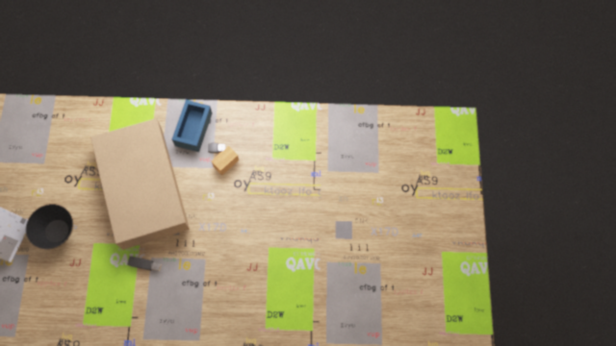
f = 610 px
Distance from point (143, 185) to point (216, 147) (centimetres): 15.1
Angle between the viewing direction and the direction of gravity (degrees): 19
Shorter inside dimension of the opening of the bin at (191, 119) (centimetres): 3.3
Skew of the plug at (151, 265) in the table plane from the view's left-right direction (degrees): 12
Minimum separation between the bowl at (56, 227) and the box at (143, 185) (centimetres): 6.3
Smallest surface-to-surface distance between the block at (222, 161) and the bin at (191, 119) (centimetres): 3.8
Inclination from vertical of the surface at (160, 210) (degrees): 90
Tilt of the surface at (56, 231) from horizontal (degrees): 0
